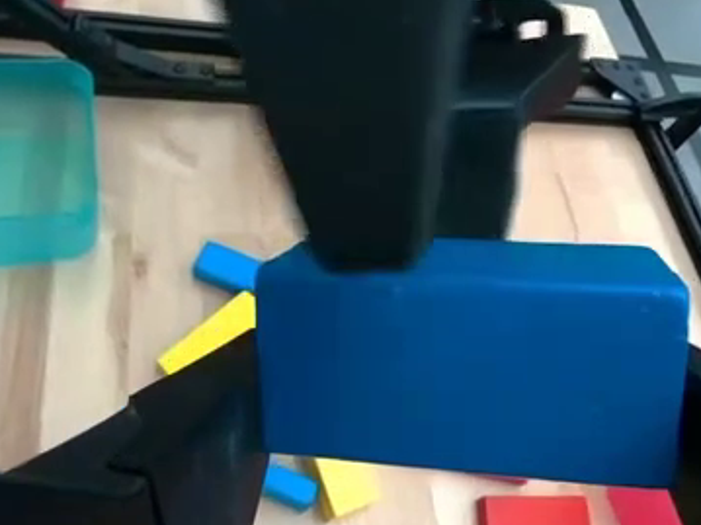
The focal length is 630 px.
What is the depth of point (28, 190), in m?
0.443
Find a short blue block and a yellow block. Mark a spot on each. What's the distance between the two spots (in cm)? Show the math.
Short blue block: pixel (291, 488), depth ≈ 37.3 cm
Yellow block: pixel (348, 477), depth ≈ 38.1 cm
Gap in the image plane ≈ 3.3 cm
Depth gap = 38.1 - 37.3 = 0.8 cm
Total distance = sqrt(gap in the image plane^2 + depth gap^2) = sqrt(3.3^2 + 0.8^2) = 3.4 cm
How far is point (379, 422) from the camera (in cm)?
8.9
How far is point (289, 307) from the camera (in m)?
0.088
